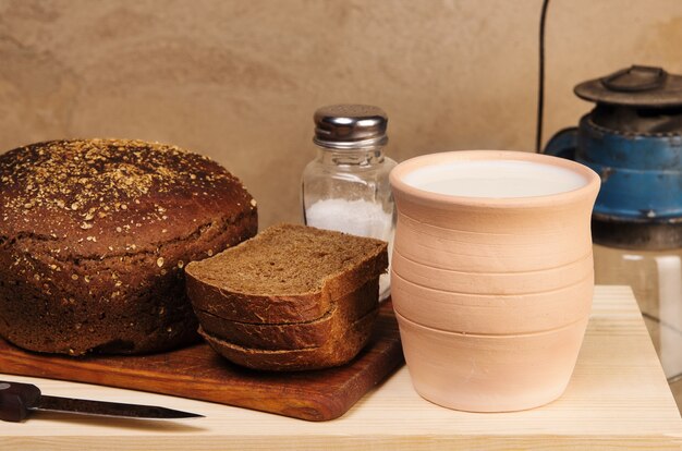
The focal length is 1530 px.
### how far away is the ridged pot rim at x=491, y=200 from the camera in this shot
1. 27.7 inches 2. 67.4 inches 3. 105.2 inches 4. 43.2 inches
1.

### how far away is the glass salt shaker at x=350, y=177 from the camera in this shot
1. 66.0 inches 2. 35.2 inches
2.

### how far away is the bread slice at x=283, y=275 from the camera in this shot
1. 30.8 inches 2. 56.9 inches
1.

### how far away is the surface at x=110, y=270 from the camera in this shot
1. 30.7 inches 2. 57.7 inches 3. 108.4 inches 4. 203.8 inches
1.

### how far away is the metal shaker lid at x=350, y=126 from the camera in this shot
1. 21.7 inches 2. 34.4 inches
2.

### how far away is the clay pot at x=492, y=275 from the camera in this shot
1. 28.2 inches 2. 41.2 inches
1.

